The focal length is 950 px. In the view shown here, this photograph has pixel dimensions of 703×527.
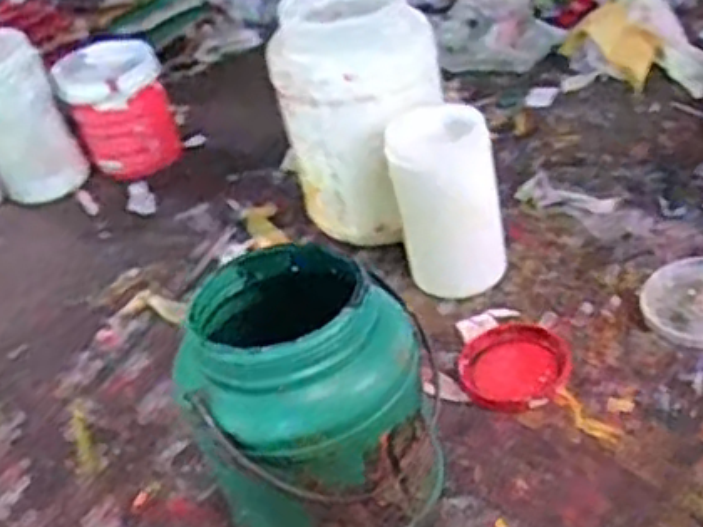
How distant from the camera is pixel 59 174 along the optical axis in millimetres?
1203

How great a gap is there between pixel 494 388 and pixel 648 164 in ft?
1.263

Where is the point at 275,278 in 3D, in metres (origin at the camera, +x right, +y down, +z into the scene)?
(-0.050, 0.011, 0.673)

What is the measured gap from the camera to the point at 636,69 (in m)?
1.166

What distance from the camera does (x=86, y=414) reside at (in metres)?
0.886

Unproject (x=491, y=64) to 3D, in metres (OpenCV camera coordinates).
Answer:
(0.181, -0.256, 1.226)

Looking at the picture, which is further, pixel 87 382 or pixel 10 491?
pixel 87 382

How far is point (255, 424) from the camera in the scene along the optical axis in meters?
0.603

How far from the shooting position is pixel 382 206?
0.948 meters

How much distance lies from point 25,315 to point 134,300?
11.7 cm

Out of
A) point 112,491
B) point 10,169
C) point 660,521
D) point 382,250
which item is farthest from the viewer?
point 10,169

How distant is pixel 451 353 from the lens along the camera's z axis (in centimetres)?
85.3

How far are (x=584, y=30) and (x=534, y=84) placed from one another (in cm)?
9.4

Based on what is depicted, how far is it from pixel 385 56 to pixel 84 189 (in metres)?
0.484

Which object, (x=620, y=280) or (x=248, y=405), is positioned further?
(x=620, y=280)

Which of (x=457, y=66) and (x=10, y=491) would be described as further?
(x=457, y=66)

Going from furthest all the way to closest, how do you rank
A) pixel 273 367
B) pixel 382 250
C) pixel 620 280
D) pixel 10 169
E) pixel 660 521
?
1. pixel 10 169
2. pixel 382 250
3. pixel 620 280
4. pixel 660 521
5. pixel 273 367

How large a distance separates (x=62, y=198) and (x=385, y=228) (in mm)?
445

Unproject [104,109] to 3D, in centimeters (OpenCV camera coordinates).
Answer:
(-27.2, -17.3, 114.8)

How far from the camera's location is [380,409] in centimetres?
61.2

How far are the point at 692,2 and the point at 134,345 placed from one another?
0.897m

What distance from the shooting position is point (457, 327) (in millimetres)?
874

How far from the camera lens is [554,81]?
119.4 cm
